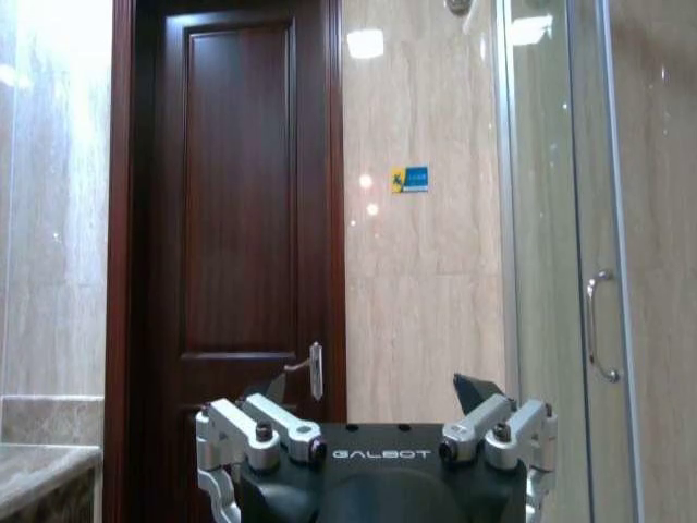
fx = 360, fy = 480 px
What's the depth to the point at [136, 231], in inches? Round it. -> approximately 49 inches
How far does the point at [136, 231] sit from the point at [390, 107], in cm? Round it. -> approximately 96 centimeters
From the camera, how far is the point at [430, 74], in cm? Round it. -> approximately 120 centimeters
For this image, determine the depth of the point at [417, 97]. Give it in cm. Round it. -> approximately 120 centimeters
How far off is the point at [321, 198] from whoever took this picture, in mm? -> approximately 1287 millimeters
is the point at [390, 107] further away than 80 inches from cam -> no
